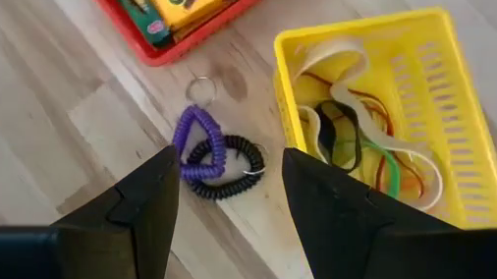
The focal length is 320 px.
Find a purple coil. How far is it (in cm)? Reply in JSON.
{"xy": [193, 172], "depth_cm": 20.9}
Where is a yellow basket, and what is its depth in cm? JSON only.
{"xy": [416, 77], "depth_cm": 21.9}
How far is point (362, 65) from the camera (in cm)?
19.9
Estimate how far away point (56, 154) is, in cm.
22.3
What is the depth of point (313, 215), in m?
0.08
